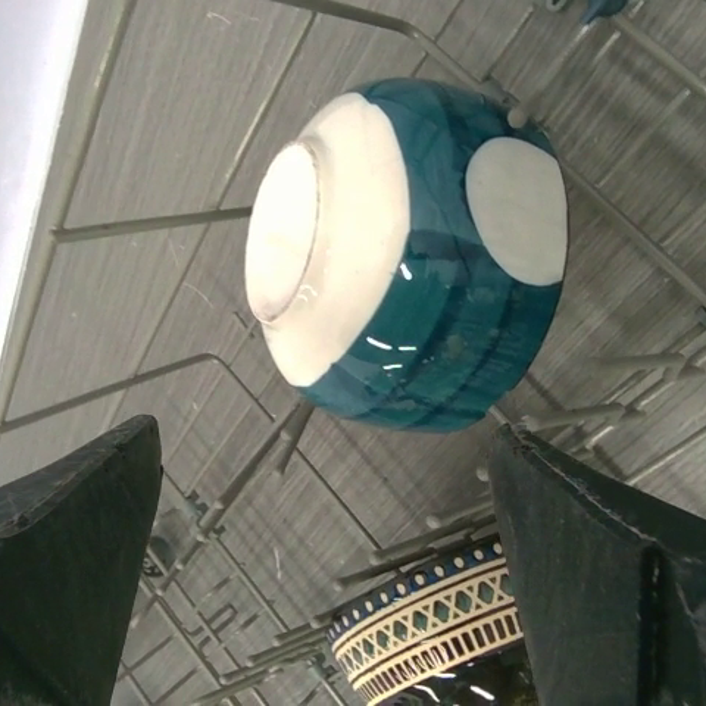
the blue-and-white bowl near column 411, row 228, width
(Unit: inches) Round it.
4 inches
